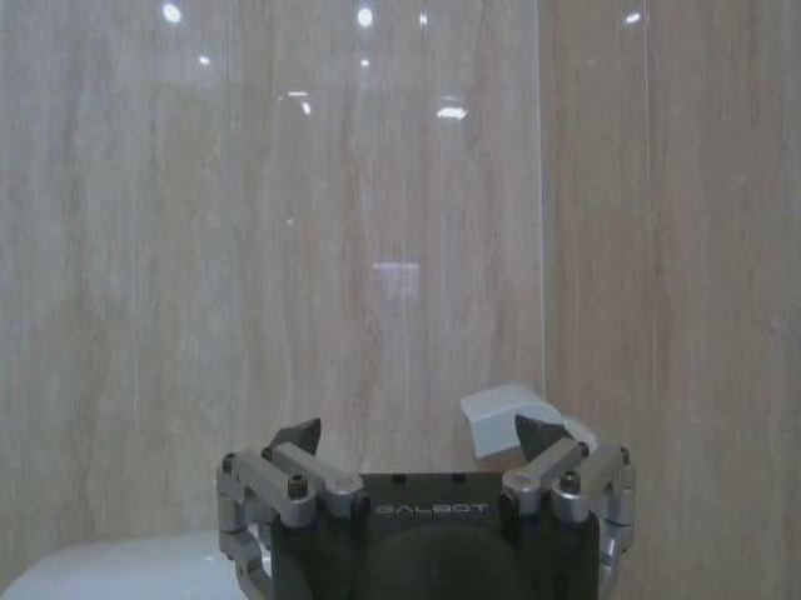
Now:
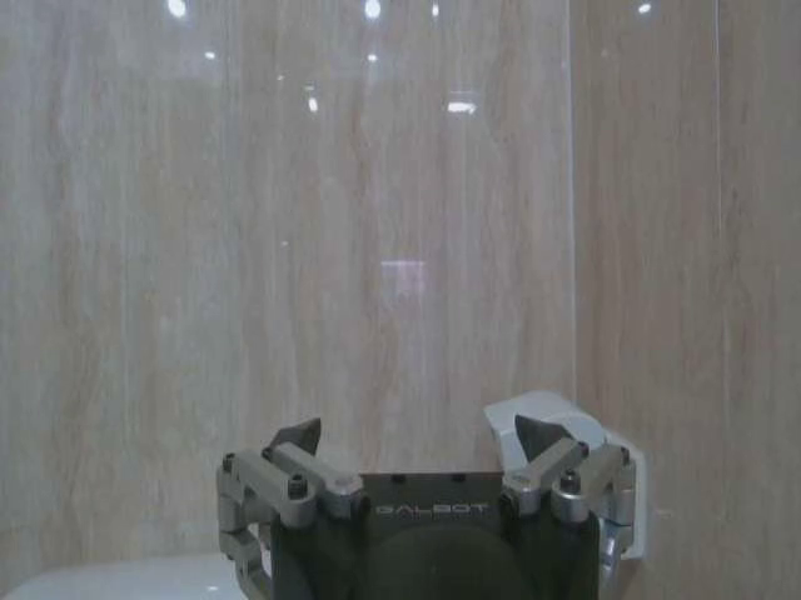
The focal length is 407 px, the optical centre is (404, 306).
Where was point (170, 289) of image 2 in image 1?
[176, 293]
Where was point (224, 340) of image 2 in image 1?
[225, 339]
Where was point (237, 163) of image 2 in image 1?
[237, 178]
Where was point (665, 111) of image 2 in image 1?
[611, 140]
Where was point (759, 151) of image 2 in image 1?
[676, 180]
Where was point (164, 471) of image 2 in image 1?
[170, 459]
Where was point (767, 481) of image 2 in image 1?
[684, 452]
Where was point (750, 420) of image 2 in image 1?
[672, 403]
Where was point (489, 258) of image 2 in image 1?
[466, 265]
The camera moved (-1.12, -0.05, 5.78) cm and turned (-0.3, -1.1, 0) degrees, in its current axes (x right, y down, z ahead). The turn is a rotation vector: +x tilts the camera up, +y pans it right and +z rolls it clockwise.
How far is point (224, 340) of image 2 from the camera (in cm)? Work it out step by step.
Same point in image 1: (225, 339)
Lens distortion: small
With the camera's turn undone = (225, 339) rotated by (0.3, 1.1, 0) degrees = (234, 337)
Shift in x = 234 − 224 = 10 px
Pixels from centre = 234 − 404 = -170 px
Depth = (focal length × move right − pixels from centre × move ahead) ÷ shift = (407 × (-1.12) − (-170) × 5.78) ÷ 10 = (-455.84 − (-982.6)) ÷ 10 = 526.76 ÷ 10 = 52.7 cm
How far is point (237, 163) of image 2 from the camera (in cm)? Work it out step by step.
Same point in image 1: (237, 178)
Lens distortion: small, but non-square pixels can throw off triangulation
Depth ≈ 53.1 cm
